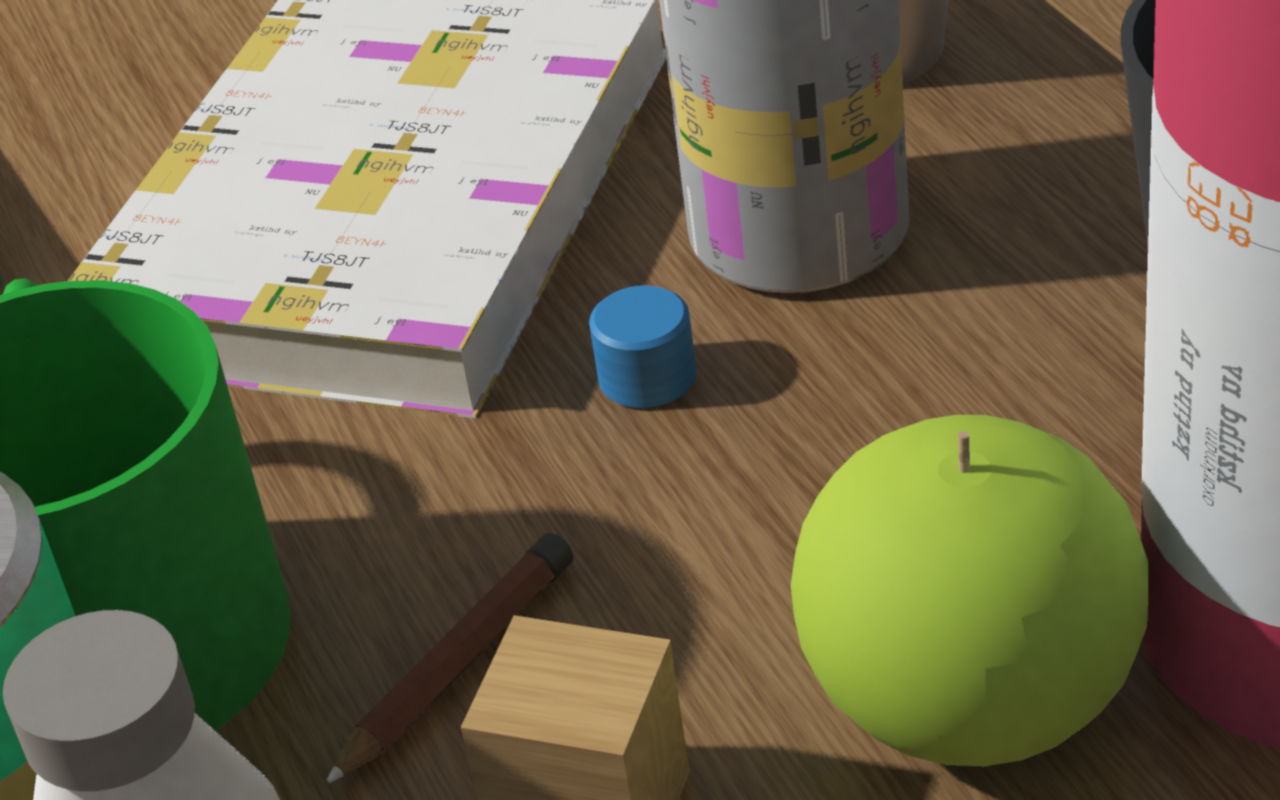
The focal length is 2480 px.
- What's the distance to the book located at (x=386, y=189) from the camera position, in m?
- 0.741 m
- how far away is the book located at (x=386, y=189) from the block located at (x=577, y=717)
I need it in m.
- 0.244 m
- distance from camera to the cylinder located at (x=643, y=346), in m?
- 0.676 m
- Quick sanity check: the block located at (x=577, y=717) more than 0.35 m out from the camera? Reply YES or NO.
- YES
